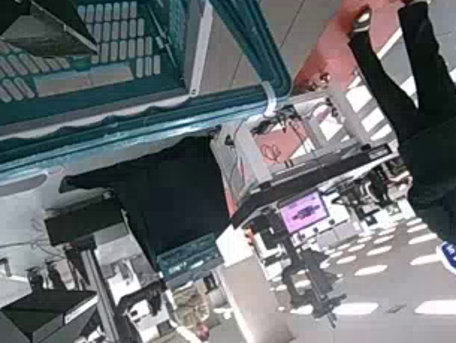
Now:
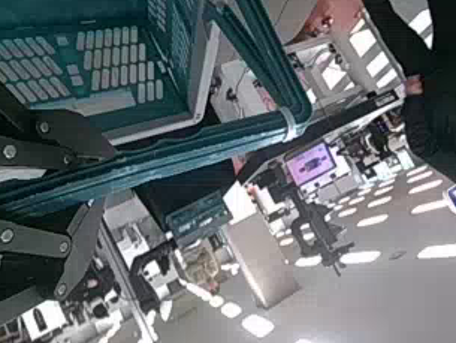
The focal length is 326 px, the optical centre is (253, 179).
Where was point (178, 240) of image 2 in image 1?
[167, 281]
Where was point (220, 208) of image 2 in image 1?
[212, 251]
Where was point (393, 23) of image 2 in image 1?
[383, 81]
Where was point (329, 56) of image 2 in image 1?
[326, 109]
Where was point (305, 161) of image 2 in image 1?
[298, 208]
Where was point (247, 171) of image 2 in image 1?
[241, 216]
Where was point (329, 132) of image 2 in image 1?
[323, 182]
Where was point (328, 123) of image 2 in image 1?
[323, 173]
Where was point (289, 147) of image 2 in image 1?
[282, 195]
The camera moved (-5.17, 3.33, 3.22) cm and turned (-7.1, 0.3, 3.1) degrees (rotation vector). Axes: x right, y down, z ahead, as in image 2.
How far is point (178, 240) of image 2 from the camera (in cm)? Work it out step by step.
Same point in image 1: (167, 281)
Lens distortion: small
Without the rotation = (167, 281) rotated by (7.1, -0.3, -3.1) degrees = (172, 243)
Parallax in x = 172 − 178 = -6 px, too small to triangulate
Estimated depth ≈ 237.6 cm
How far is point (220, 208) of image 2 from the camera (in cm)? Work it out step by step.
Same point in image 1: (212, 251)
Lens distortion: small
Without the rotation = (212, 251) rotated by (7.1, -0.3, -3.1) degrees = (214, 212)
Parallax in x = 214 − 220 = -6 px, too small to triangulate
Estimated depth ≈ 251.5 cm
